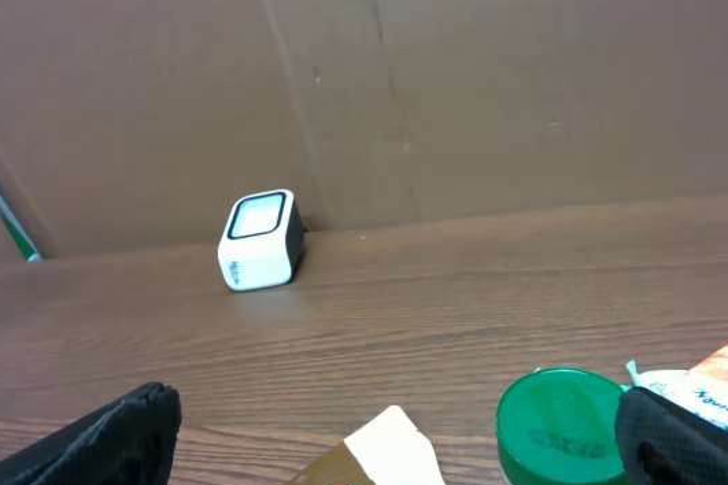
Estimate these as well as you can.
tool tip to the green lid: 14 cm
